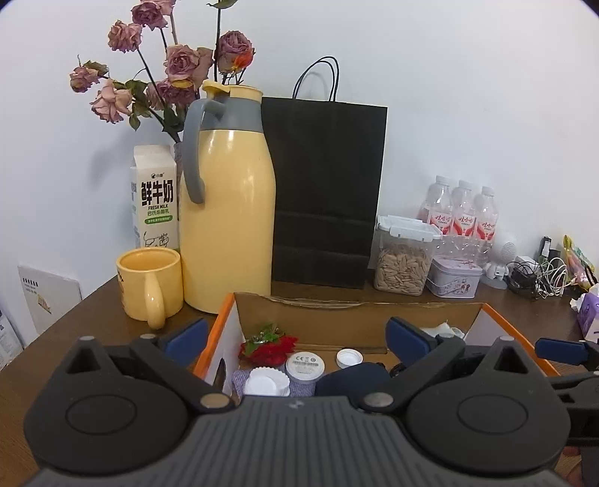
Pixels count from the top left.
- Work out how far the surface at (279, 71) is from the camera's viewpoint.
- about 50.3cm
- Camera-to-printed label located at (305, 365) range?
- about 27.7cm
- depth of the brown table located at (75, 322) relative to the white ruffled paper cup located at (267, 381), how much more
- about 6.6cm
- What is the distance between the camera and the milk carton located at (155, 199)?
- about 42.3cm
- Where along the depth axis is the black paper bag located at (326, 191), counting from the camera?
- about 47.2cm
- Work out how far the orange cardboard box located at (220, 330) is from the camera's viewpoint.
- about 23.7cm
- Compare the depth of the red artificial flower located at (270, 345) and the surface at (209, 41). Which is farther?
- the surface at (209, 41)
